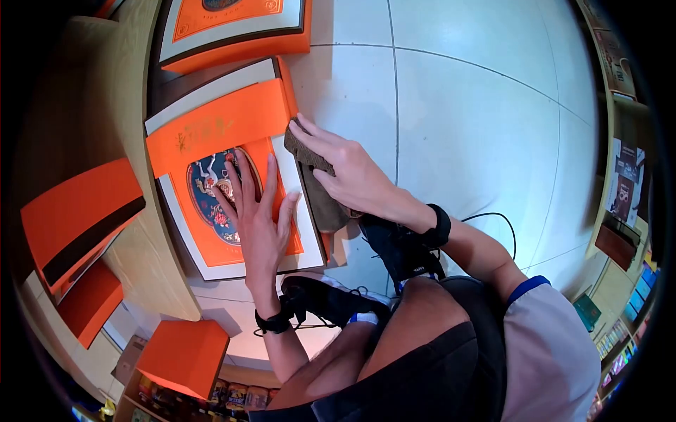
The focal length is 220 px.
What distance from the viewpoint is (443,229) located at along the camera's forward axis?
26.1 cm

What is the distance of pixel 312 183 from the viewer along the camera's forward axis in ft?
1.020

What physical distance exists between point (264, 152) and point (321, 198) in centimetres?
10.8

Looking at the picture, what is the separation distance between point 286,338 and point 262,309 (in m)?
0.075

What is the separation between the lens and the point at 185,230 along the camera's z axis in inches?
13.20

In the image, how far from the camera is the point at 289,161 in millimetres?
299

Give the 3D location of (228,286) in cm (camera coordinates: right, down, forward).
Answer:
(-29.6, 20.3, 52.1)

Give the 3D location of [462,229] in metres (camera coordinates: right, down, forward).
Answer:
(0.185, 0.024, 0.276)

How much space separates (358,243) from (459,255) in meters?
0.236

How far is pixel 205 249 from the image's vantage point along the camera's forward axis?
1.156 ft

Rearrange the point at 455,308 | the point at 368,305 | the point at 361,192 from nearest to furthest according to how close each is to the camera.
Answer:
the point at 455,308, the point at 361,192, the point at 368,305

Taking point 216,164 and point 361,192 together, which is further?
point 216,164

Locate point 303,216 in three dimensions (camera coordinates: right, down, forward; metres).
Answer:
(-0.050, 0.005, 0.332)

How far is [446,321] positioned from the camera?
15.9cm

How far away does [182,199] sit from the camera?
0.312 meters

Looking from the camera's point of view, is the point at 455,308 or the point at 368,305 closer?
the point at 455,308

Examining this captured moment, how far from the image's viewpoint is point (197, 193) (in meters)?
0.310

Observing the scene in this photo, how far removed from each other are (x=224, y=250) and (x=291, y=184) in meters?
0.184

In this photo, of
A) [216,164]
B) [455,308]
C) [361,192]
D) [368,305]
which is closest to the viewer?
[455,308]

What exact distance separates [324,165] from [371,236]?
0.659 ft

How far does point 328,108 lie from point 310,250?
0.847 feet

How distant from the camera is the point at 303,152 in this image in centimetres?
25.8
